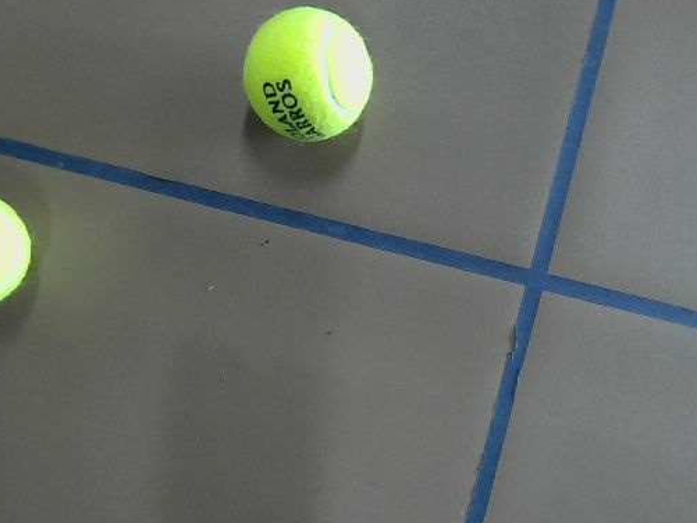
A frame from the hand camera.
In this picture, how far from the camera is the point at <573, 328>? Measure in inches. 14.6 inches
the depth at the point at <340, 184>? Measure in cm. 37.9 centimeters
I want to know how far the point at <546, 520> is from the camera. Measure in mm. 367 millimeters
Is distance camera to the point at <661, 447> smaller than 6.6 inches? no
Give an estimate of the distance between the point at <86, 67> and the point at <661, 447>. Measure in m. 0.405 meters
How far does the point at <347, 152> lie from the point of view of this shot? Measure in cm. 38.0 centimeters
